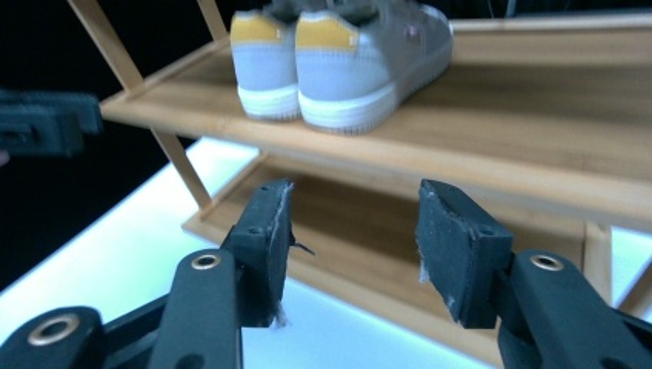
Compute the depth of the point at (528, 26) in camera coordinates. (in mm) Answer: Looks like 285 mm.
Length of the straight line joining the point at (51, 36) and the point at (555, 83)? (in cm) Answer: About 130.0 cm apart.
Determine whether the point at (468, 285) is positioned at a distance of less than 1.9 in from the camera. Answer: nope
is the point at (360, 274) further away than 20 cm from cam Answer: yep
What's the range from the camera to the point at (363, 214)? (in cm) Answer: 40.7 cm or so.
